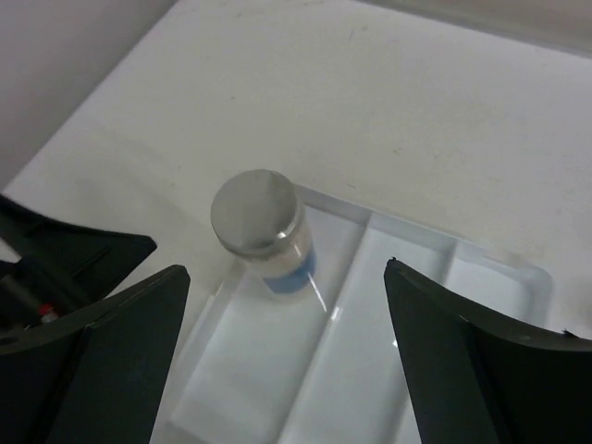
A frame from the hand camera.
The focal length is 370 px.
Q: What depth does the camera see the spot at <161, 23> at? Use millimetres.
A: approx. 563mm
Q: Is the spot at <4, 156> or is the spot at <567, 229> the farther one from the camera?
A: the spot at <4, 156>
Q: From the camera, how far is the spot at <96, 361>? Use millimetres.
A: approx. 83mm
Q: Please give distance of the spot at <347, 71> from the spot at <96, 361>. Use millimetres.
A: approx. 463mm
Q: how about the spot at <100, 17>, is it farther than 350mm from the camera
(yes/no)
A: yes
